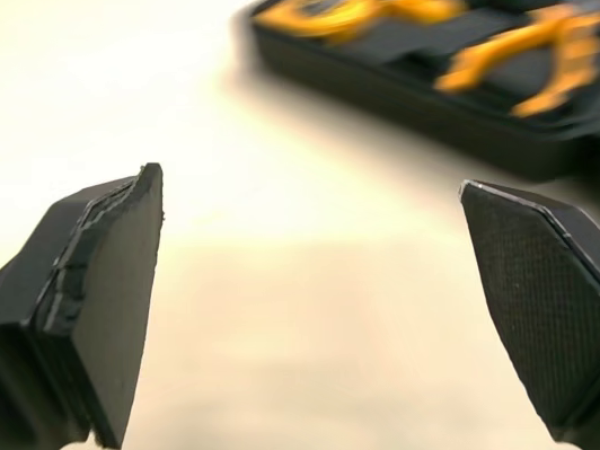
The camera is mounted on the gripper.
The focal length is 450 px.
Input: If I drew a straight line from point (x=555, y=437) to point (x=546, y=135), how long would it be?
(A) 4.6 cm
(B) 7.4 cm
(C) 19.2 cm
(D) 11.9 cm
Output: D
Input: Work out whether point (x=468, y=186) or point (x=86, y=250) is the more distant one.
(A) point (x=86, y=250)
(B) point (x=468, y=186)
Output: B
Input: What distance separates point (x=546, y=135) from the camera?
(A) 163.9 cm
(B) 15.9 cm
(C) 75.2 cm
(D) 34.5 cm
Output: B
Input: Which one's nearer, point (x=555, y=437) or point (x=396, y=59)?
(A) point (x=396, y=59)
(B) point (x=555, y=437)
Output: B
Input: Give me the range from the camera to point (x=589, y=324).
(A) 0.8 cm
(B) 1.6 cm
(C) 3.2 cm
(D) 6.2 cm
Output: D
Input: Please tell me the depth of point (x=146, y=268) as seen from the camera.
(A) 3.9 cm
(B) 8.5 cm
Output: B
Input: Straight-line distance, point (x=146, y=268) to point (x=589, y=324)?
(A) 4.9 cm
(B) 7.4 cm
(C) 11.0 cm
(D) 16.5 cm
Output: B
